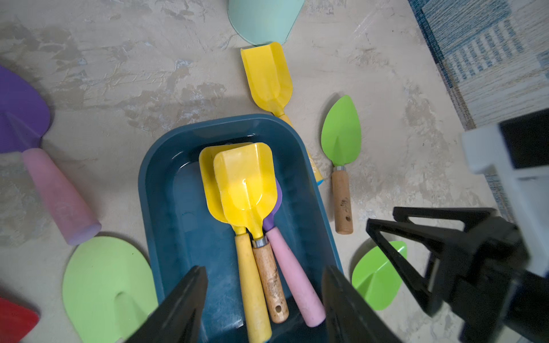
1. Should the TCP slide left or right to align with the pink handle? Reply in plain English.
Looks like right.
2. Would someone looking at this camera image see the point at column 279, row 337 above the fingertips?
No.
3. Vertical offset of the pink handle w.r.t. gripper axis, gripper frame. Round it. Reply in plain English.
Target offset 11 cm down.
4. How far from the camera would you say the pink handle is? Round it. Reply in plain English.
21 cm, roughly.
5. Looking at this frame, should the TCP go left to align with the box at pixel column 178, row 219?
Yes
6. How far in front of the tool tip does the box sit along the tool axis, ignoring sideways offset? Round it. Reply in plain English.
It's 10 cm.
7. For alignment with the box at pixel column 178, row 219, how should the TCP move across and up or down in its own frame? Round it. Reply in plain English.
It's 10 cm left and 6 cm down.
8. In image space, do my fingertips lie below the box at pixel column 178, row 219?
Yes.
